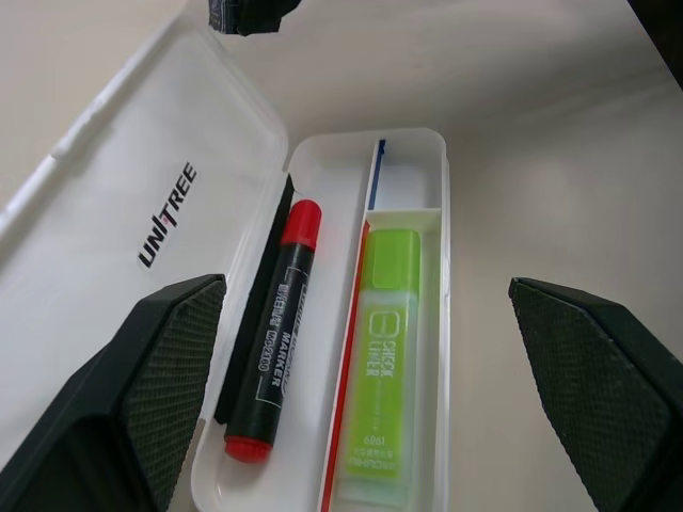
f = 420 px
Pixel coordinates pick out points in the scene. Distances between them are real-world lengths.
point (387, 211) → point (105, 111) length ... 117mm
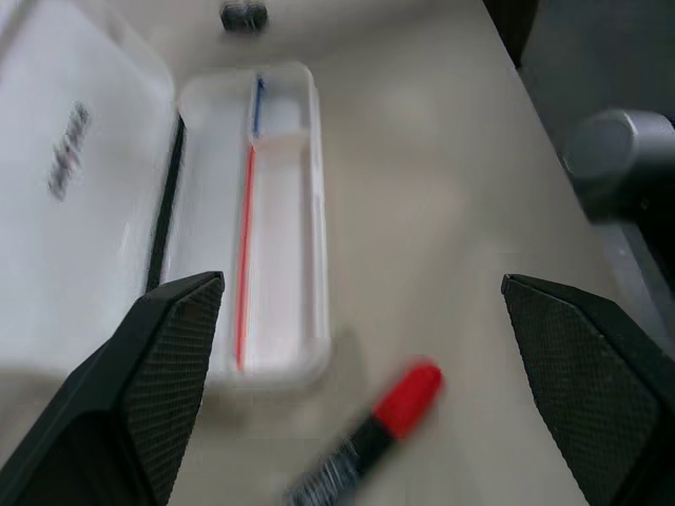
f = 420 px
point (611, 406) → point (278, 120) length ... 235mm
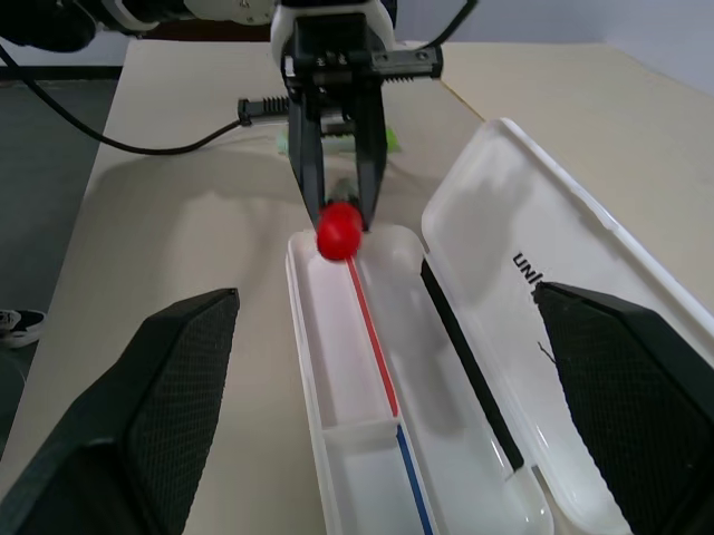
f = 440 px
point (122, 169) → point (54, 44) length ... 96mm
